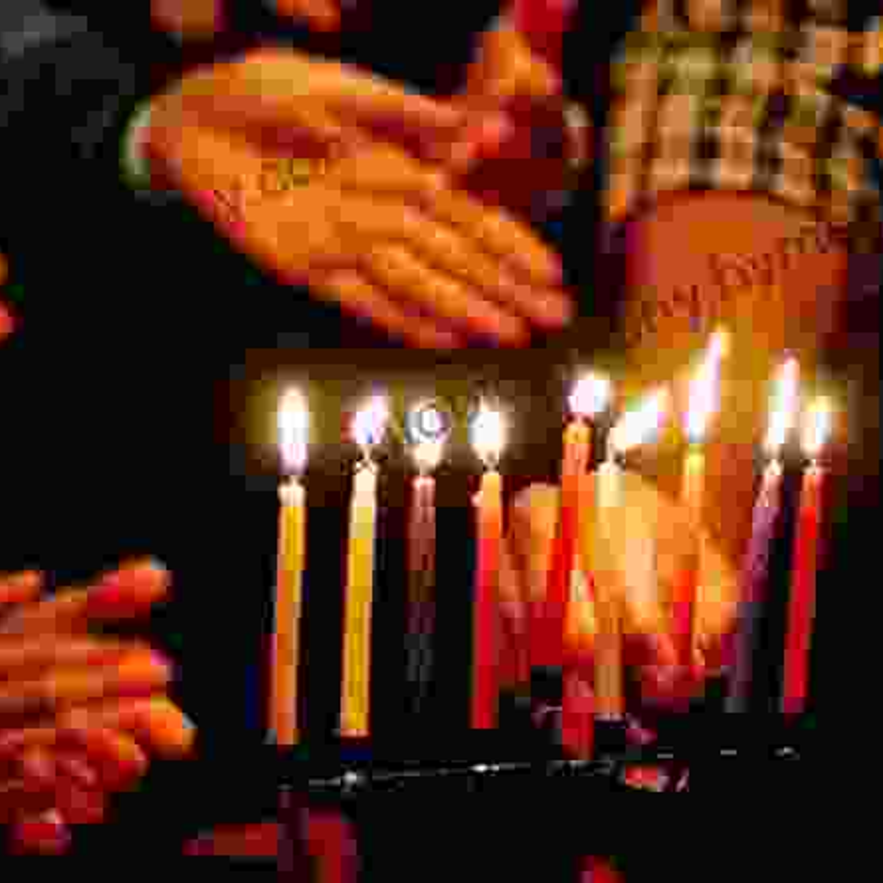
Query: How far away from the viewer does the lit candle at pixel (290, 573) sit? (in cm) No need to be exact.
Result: 62 cm
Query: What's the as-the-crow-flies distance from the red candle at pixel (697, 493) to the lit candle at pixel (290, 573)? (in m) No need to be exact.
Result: 0.14 m
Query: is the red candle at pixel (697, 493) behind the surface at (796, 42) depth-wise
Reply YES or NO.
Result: NO
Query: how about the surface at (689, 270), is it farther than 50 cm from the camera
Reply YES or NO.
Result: YES
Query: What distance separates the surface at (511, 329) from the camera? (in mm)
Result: 986 mm
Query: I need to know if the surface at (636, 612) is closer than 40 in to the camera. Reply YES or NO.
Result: YES
